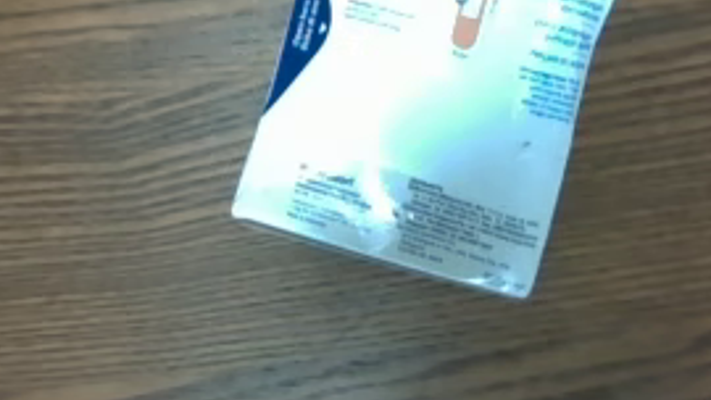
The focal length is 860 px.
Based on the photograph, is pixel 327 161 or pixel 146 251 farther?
pixel 146 251

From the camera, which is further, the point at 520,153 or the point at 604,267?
the point at 604,267

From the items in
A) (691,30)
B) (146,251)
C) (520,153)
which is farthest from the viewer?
(146,251)

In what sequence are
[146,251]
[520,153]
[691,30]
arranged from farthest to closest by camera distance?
1. [146,251]
2. [691,30]
3. [520,153]

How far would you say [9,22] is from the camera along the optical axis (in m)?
0.256

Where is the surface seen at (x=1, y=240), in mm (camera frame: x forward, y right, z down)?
(272, -115, 13)

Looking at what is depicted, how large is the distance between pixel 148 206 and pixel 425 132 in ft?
0.324

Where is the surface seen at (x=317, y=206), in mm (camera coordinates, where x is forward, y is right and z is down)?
(220, -10, 1)

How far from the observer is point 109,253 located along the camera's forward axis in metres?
0.270

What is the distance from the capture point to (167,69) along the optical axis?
257mm

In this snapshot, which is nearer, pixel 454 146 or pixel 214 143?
pixel 454 146

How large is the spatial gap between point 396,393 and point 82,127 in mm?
128

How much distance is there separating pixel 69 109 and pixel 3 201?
0.038 m

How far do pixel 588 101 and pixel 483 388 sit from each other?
9.2 cm

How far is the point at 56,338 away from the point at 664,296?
189mm

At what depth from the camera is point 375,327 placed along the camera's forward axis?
270 mm

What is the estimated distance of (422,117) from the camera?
215 mm

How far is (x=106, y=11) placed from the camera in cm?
25.4

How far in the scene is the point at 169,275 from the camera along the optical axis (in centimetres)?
27.0

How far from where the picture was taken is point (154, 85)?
0.258 m

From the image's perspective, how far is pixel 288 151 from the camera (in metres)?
0.218

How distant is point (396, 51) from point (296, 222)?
0.165 feet

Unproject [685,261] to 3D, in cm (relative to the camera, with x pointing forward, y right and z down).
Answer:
(25.9, 9.5, 1.7)
